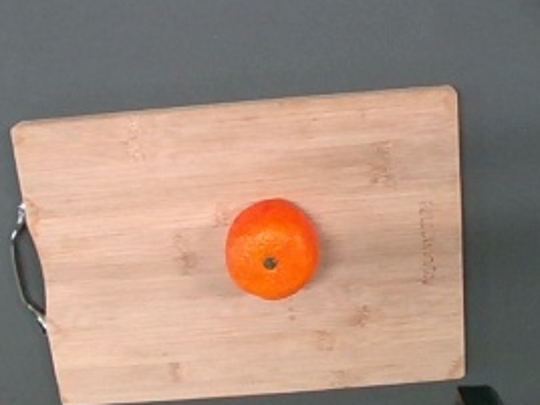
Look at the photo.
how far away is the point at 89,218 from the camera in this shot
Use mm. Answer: 605
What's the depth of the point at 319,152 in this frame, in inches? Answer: 22.9
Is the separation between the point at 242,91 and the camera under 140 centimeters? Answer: yes
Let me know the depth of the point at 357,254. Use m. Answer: 0.607
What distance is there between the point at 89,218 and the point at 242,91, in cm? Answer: 15.4
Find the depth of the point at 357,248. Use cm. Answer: 60.5
